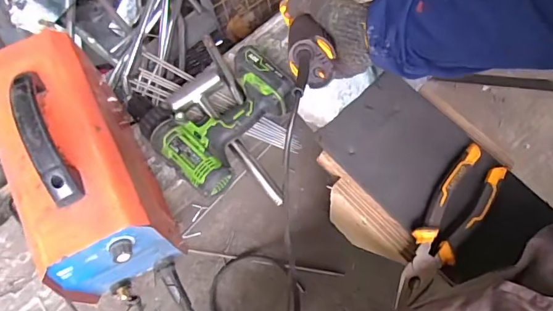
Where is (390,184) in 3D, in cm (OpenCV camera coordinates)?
(13.6, 3.4, 50.9)

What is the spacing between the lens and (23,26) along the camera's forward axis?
40.97 inches

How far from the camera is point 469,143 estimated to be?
1.676ft

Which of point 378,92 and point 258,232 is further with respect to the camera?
point 258,232

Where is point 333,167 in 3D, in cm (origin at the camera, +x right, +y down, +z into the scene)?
(7.0, 1.5, 52.9)

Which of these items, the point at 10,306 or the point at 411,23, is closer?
the point at 411,23

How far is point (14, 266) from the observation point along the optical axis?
670 millimetres

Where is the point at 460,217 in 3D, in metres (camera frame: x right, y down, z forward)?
(0.201, 0.068, 0.467)

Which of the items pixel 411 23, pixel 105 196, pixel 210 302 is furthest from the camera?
pixel 210 302

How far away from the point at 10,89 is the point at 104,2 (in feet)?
2.244

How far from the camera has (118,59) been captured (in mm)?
987

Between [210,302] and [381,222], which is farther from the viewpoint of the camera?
[210,302]

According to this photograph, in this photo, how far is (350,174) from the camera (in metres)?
0.516

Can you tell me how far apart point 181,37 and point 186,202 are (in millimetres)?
462

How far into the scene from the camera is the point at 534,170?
2.565 feet

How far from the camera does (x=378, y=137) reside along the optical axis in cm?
52.5

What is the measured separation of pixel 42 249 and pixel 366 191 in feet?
1.225

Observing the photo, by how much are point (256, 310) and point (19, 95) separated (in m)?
0.484

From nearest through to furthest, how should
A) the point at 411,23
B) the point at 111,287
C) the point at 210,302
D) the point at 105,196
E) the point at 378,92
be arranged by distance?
the point at 411,23, the point at 105,196, the point at 378,92, the point at 111,287, the point at 210,302

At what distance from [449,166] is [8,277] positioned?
2.171 feet

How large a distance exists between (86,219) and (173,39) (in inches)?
26.00

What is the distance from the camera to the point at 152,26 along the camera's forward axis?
39.71 inches

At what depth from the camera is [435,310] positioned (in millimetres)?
369
